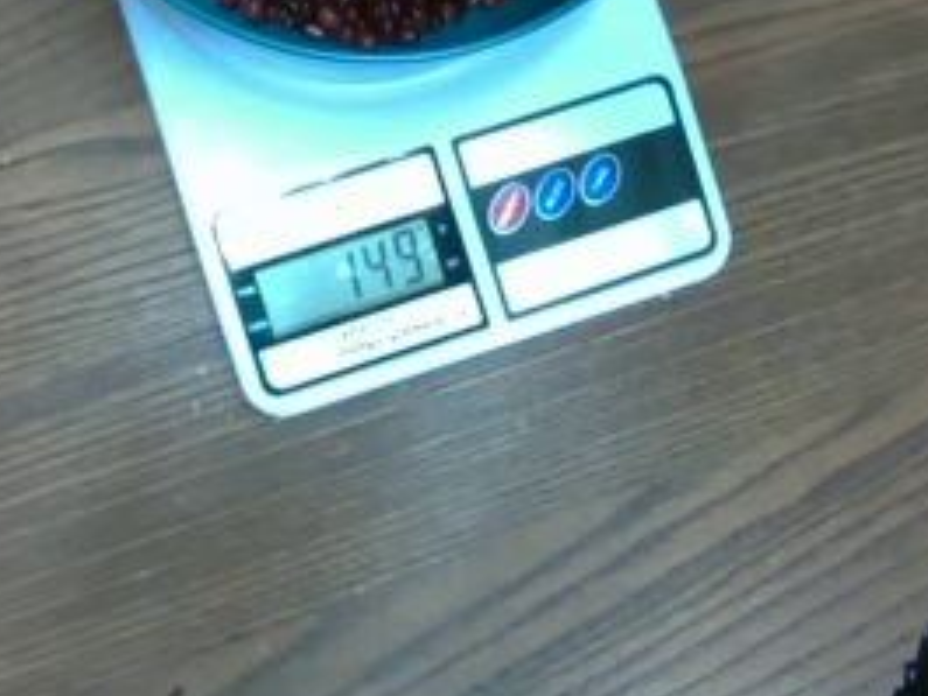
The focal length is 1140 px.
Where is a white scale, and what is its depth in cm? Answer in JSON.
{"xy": [442, 204], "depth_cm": 33.6}
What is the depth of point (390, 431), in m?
0.347
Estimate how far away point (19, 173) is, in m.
0.348
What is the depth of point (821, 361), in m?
0.357
